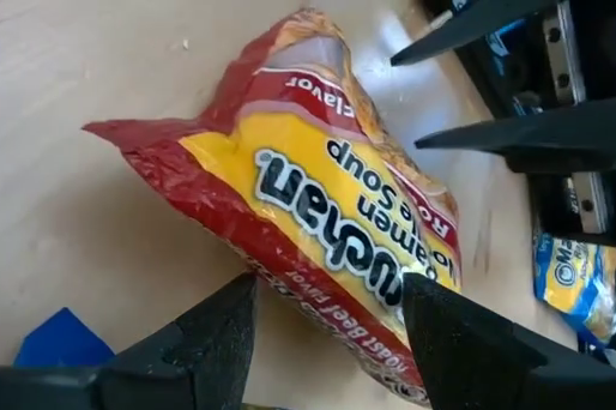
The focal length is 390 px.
Operator: Sorting the blue-yellow packet at 574,265 and the dark red-and-yellow Maruchan packet at 284,168 by pixel x in descending order, which comes first, the dark red-and-yellow Maruchan packet at 284,168 or the blue-yellow packet at 574,265?
Robot: the blue-yellow packet
Operator: Suppose both were swapped for identical balls at the same spots. Which ball would appear larger, the dark red-and-yellow Maruchan packet at 284,168 or the blue-yellow packet at 574,265?
Robot: the dark red-and-yellow Maruchan packet
Operator: Suppose the frame gets spun around a half turn. Would the dark red-and-yellow Maruchan packet at 284,168 then be to the left or right of the blue-yellow packet at 574,265?
Robot: right
Operator: Which direction should the dark red-and-yellow Maruchan packet at 284,168 be pushed, away from the camera or toward the camera, so it ends up the same distance from the lens as the blue-yellow packet at 574,265?
Robot: away from the camera
